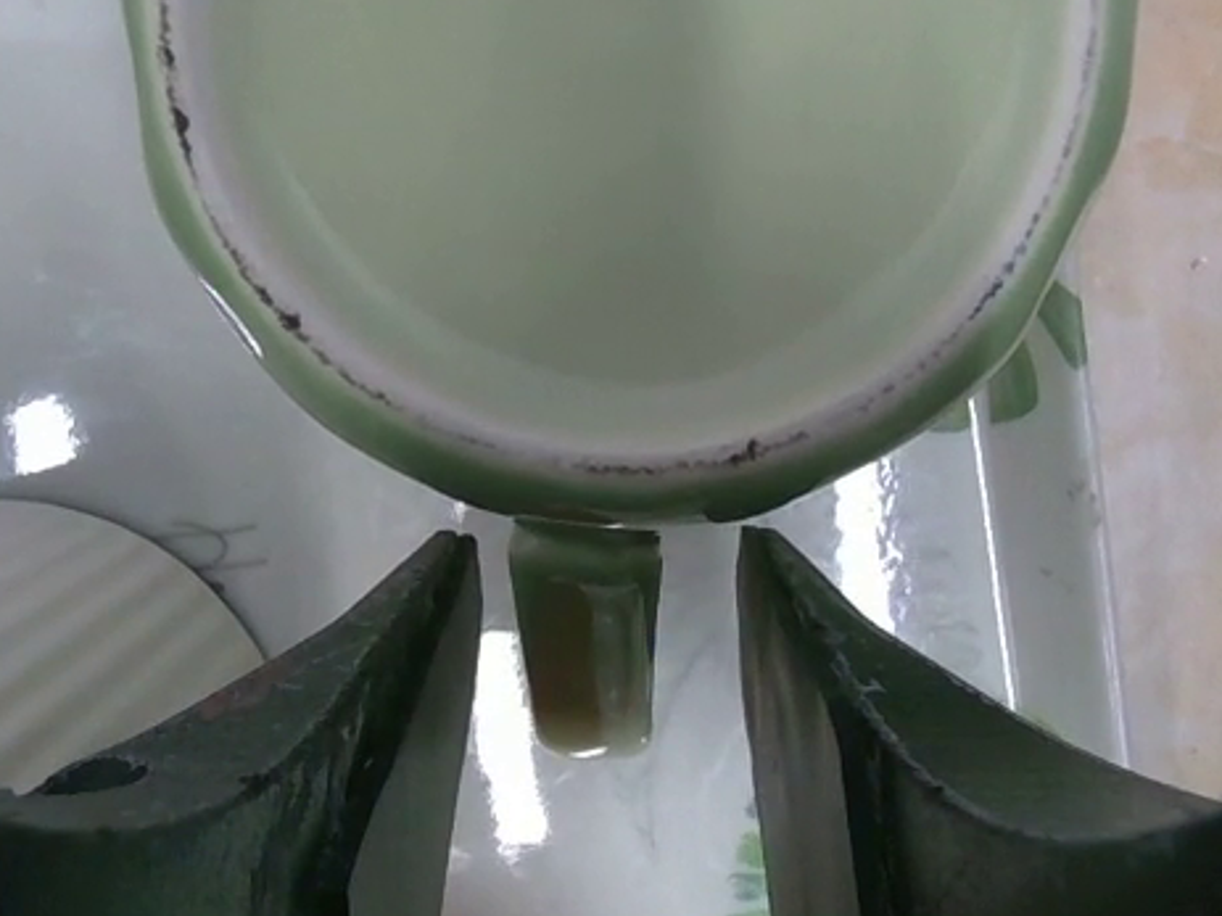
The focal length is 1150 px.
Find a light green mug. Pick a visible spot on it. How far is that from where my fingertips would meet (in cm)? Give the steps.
Where the fingertips would meet: at (606, 551), depth ≈ 14.9 cm
Light green mug: at (632, 35), depth ≈ 8.9 cm
Forward = object depth − fingertip depth = 8.9 − 14.9 = -6.0 cm
Right of the fingertips ≈ 0.4 cm
Down from the fingertips ≈ -4.8 cm
Distance = √(forward² + right² + down²) = √((-6.0)² + 0.4² + (-4.8)²) = 7.7 cm
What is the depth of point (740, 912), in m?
0.19
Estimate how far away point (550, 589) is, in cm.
11.0
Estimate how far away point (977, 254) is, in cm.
9.0
